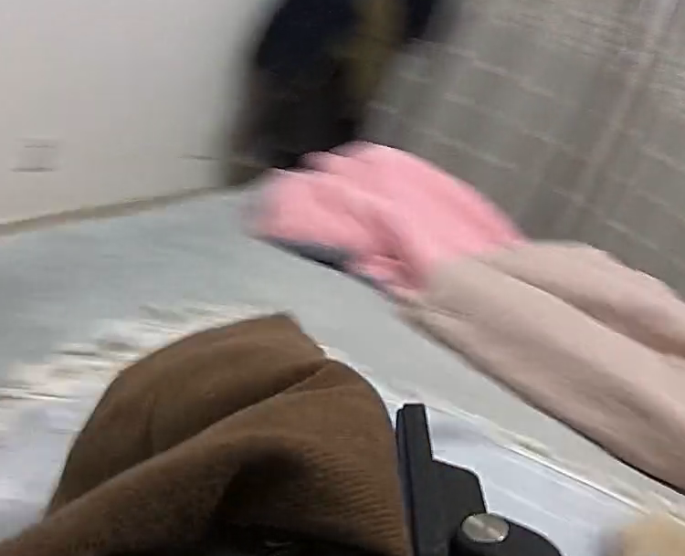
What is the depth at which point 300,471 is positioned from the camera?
0.073m

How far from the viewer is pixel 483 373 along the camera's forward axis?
708mm

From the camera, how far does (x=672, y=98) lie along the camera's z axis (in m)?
1.863

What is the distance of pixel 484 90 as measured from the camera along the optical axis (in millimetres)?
2057

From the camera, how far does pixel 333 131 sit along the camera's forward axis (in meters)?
2.074

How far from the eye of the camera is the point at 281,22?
184.4 cm

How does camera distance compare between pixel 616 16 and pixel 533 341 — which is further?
pixel 616 16

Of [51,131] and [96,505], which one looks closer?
[96,505]

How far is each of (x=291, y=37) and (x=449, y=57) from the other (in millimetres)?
647

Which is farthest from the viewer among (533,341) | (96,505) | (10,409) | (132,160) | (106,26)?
(132,160)

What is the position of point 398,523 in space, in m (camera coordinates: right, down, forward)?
(0.007, 0.034, 0.072)

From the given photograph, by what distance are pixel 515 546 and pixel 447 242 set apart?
0.887 m

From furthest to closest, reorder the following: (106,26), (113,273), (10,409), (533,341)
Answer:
(106,26), (533,341), (113,273), (10,409)

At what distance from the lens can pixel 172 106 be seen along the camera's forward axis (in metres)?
1.691

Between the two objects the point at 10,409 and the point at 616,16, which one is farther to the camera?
the point at 616,16

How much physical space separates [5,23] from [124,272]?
2.985ft

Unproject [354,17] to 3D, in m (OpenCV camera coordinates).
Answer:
(0.032, -0.909, 1.808)

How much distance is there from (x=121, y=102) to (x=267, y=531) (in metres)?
1.641

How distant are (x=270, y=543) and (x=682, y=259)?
7.690 ft

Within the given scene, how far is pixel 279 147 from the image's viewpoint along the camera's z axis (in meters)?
2.171

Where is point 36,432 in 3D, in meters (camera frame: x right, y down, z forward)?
(-0.187, 0.092, 0.294)

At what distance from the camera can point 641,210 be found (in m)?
1.975

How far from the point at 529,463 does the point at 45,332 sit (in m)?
0.462
